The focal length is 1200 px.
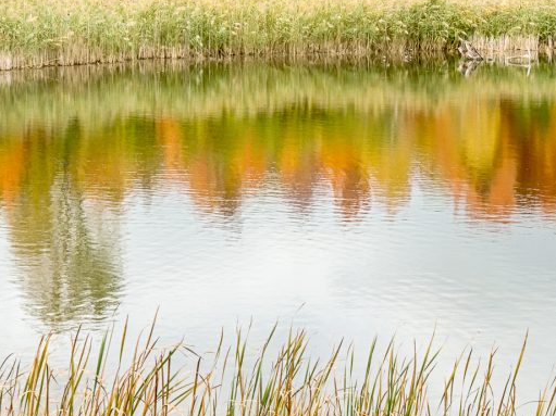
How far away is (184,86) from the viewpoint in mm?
21581

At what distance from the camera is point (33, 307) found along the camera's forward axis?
25.8ft

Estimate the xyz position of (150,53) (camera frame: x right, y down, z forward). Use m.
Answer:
(-2.80, -3.39, 26.18)

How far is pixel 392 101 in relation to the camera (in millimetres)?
19559

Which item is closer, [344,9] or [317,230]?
[317,230]

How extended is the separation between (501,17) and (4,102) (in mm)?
13811

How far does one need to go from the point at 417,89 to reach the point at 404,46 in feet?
22.6

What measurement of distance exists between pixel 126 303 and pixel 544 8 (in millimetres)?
22563

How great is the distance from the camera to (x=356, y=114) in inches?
706

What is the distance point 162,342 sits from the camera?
23.3 ft

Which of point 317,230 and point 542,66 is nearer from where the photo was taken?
point 317,230

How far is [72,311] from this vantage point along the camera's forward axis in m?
7.82

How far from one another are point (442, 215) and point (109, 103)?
9.34 metres

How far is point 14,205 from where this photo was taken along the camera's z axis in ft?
36.8

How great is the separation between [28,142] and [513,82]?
424 inches

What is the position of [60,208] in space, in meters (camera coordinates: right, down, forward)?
(-2.02, 0.00, 11.14)

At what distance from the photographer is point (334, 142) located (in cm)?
1519

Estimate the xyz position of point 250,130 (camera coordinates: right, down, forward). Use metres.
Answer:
(-0.37, -1.04, 16.12)

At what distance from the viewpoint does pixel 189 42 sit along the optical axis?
26370 millimetres

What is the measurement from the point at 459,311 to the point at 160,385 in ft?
10.1
